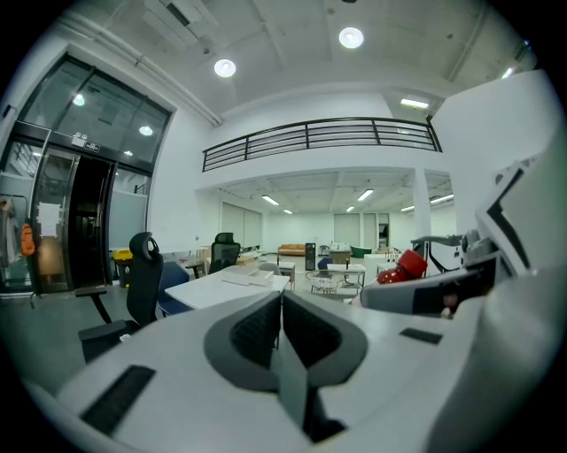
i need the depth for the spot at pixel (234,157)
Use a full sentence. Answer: The spot at pixel (234,157) is at a depth of 3.05 meters.
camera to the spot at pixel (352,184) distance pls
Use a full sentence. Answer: In camera coordinates, the spot at pixel (352,184) has a depth of 3.52 meters.
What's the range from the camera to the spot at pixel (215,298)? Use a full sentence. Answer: The spot at pixel (215,298) has a depth from the camera of 0.68 meters.
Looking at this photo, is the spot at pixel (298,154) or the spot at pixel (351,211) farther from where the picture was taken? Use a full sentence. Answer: Checking the spot at pixel (298,154) against the spot at pixel (351,211), the farther from the camera turns out to be the spot at pixel (351,211).
